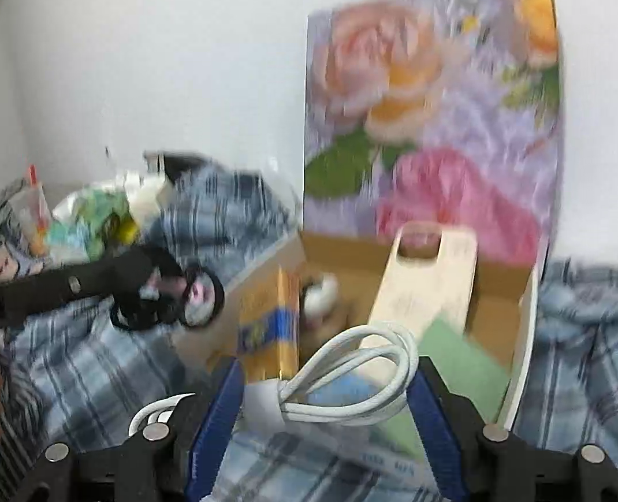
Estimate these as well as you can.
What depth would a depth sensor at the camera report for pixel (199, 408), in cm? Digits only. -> 8.8
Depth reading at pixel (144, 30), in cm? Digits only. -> 61.7
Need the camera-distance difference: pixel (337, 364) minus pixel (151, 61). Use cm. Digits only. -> -52.5
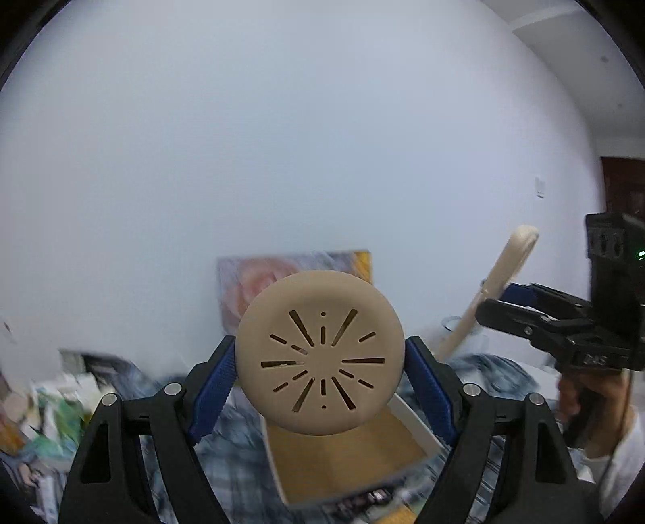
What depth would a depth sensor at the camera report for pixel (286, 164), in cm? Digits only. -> 47.0
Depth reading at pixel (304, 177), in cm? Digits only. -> 48.6
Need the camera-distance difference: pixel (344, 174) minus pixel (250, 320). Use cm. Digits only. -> 40.5
